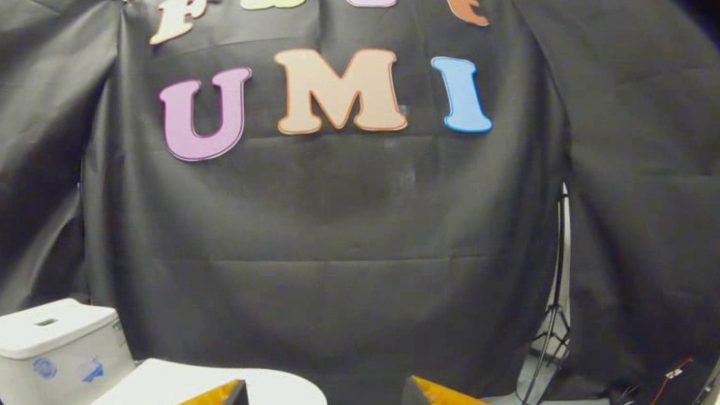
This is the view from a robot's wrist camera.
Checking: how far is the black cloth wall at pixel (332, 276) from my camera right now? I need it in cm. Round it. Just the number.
69
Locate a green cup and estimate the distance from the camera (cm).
no green cup in view
